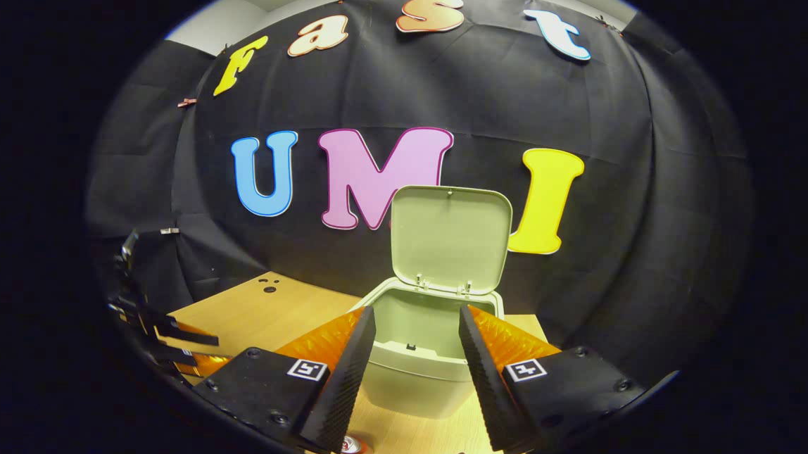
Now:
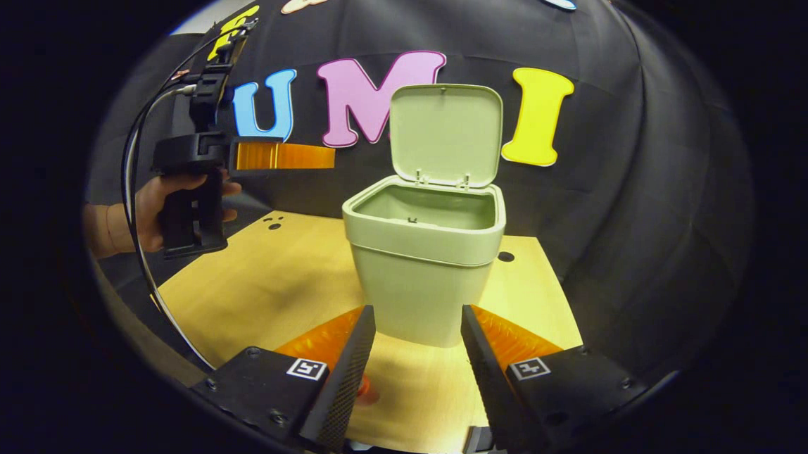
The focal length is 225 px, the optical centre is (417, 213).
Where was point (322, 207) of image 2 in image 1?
[319, 277]
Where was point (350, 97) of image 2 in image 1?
[352, 176]
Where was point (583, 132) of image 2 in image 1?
[589, 213]
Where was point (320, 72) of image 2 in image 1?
[322, 141]
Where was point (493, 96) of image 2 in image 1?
[501, 200]
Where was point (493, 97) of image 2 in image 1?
[501, 201]
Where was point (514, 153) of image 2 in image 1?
[518, 244]
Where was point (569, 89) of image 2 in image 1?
[579, 169]
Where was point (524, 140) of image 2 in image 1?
[529, 230]
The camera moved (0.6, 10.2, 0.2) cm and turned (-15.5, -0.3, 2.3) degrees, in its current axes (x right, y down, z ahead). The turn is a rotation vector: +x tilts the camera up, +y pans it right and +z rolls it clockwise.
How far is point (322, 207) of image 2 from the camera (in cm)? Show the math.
Same point in image 1: (319, 277)
Lens distortion: too large to triangulate
Depth by eye: about 77.9 cm
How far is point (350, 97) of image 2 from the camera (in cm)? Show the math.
Same point in image 1: (352, 176)
Lens distortion: too large to triangulate
Depth by eye: about 50.4 cm
